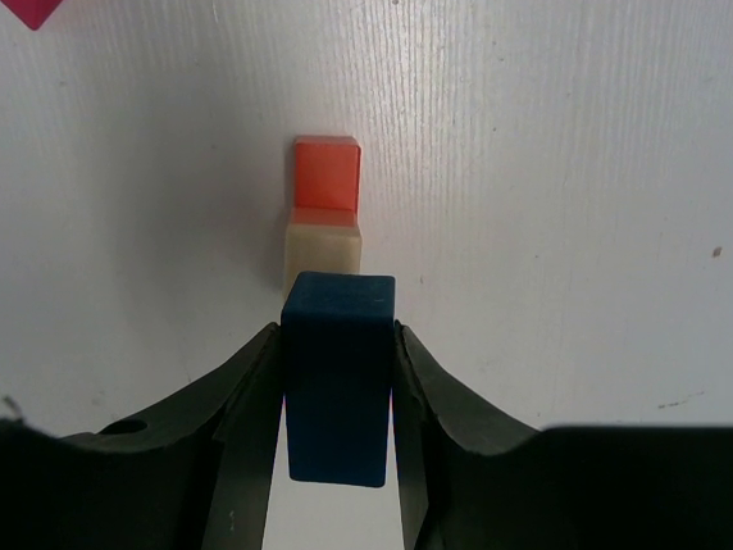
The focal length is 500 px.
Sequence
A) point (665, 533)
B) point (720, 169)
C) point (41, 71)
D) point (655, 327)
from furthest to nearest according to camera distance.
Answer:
point (655, 327) > point (720, 169) > point (41, 71) > point (665, 533)

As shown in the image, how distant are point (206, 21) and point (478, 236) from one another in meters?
0.174

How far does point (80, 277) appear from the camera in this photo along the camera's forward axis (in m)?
0.265

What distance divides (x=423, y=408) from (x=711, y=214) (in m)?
0.289

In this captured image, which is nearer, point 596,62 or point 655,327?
point 596,62

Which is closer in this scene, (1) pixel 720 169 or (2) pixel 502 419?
(2) pixel 502 419

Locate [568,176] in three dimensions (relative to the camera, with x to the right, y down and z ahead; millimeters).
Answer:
(110, -54, 274)

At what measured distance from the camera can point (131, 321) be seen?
27.8 centimetres

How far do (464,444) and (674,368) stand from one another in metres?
0.336

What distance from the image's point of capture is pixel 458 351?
310 mm

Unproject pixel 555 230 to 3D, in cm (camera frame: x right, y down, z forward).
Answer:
(10.7, -2.5, 28.6)

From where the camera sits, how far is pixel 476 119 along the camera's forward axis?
25.7 cm

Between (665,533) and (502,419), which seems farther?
(502,419)

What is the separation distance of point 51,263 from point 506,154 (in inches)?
9.71

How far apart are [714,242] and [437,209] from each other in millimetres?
173

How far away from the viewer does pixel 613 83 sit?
0.844 ft

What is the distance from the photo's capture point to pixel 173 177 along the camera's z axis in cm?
25.1

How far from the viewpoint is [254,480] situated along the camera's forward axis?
0.334ft

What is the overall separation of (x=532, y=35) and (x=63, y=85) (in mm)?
224

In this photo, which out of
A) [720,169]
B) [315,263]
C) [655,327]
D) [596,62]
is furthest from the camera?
[655,327]

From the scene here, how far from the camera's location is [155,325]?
280 millimetres

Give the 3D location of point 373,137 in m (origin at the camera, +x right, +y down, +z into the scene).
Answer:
(0.004, -0.069, 0.255)

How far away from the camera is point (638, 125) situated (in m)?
0.267
